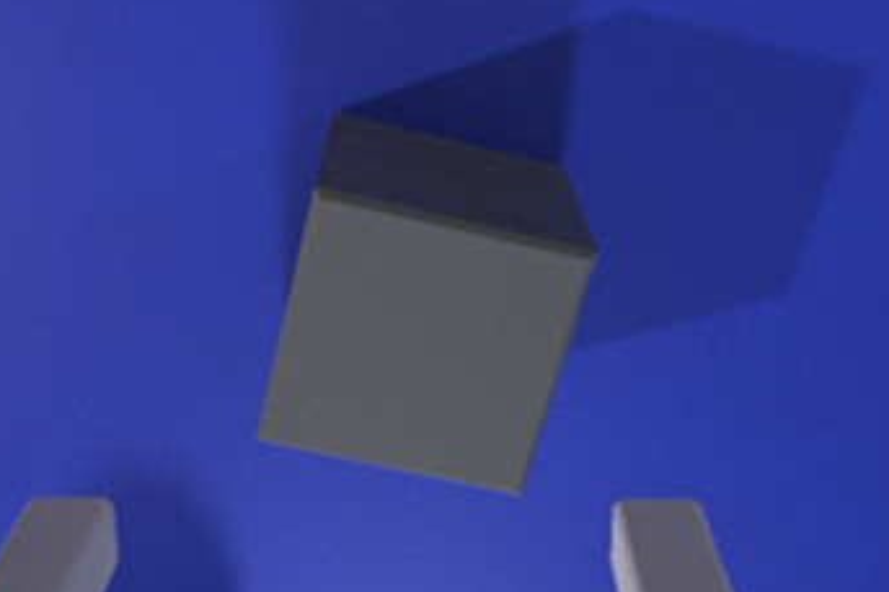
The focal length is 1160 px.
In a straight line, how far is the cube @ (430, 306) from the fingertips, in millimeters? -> about 66 mm
